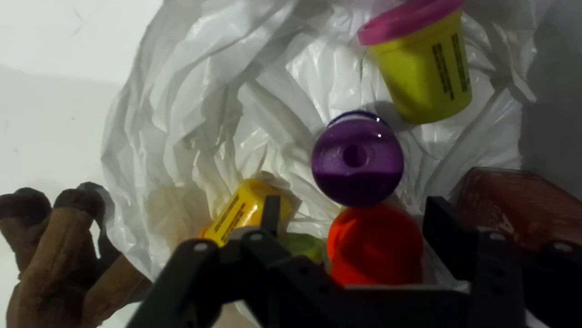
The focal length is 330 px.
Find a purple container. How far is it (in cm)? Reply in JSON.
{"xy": [356, 156], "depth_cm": 16.5}
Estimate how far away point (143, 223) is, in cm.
19.1
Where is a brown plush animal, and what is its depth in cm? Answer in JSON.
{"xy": [75, 287], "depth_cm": 23.8}
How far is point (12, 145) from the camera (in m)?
0.267
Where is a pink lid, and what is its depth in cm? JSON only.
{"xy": [417, 12], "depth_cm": 14.5}
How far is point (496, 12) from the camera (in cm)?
17.0
